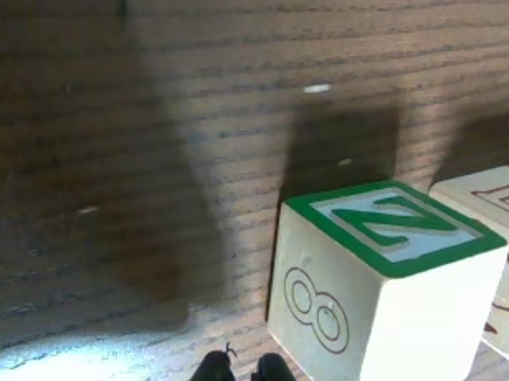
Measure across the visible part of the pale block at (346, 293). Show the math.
True size ≈ 3.8 cm
Edges: (273, 270), (478, 336)
Size in the image = √((478 − 273)² + (336 − 270)²) = 215 px
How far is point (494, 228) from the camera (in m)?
0.11
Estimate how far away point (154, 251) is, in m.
0.09
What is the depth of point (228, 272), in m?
0.10
